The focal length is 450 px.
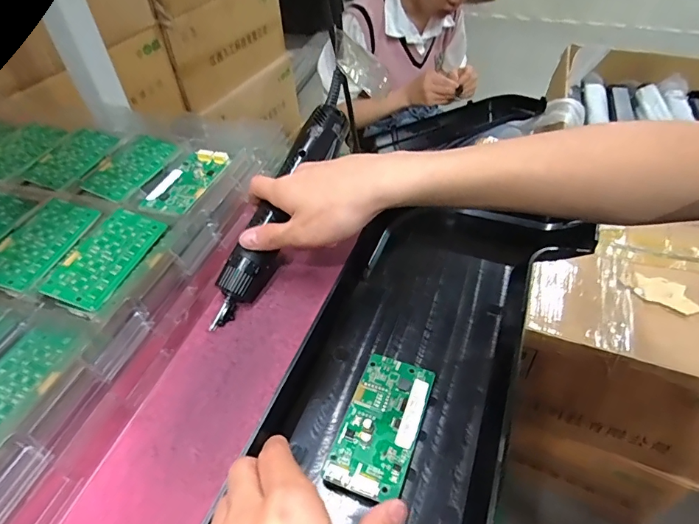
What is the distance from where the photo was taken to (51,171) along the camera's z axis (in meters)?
0.441

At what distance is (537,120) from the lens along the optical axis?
1.153 m

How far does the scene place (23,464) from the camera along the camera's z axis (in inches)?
9.82

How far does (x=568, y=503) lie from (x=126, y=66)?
4.719 ft

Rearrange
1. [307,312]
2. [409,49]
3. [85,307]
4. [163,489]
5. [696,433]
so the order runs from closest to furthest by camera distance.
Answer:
[163,489], [85,307], [307,312], [696,433], [409,49]

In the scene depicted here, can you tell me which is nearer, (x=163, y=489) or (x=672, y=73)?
(x=163, y=489)

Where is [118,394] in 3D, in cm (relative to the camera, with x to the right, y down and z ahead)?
(-16.2, 9.3, 31.1)

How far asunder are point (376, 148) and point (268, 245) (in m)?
0.945

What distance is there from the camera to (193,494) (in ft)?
0.904

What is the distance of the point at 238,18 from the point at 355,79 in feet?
3.989

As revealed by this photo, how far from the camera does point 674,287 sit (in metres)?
0.709

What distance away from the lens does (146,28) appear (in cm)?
114.0

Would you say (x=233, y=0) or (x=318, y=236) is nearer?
(x=318, y=236)

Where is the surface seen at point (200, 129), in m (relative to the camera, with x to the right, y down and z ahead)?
(-0.454, -0.403, 1.358)

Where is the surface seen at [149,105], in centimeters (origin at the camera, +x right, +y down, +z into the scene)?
(-54.0, -42.3, 120.3)

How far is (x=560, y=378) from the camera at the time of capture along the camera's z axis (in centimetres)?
69.7

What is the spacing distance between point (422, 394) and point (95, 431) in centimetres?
22.0

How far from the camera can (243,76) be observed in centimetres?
146.8

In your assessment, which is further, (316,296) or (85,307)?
(316,296)

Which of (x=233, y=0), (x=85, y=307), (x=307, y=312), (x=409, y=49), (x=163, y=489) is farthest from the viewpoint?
(x=233, y=0)

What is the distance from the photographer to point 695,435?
2.171 ft

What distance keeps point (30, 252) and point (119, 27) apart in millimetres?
970

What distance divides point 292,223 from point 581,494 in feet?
3.021
